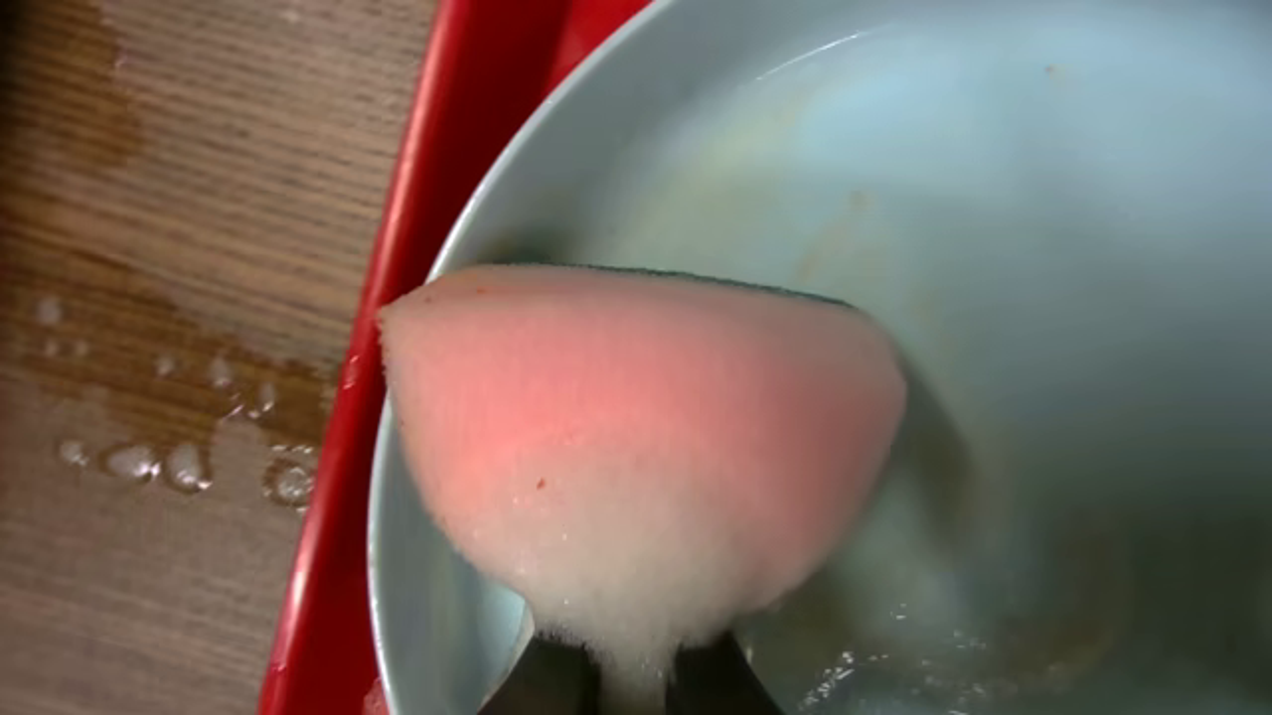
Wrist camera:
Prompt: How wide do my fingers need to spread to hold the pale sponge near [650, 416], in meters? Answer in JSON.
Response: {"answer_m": 0.056}

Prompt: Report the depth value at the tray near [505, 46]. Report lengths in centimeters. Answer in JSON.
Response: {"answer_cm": 9.9}

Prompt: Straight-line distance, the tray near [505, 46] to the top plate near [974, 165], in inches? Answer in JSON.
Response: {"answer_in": 2.8}

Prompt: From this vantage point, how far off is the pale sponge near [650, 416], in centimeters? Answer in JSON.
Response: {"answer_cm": 7.2}

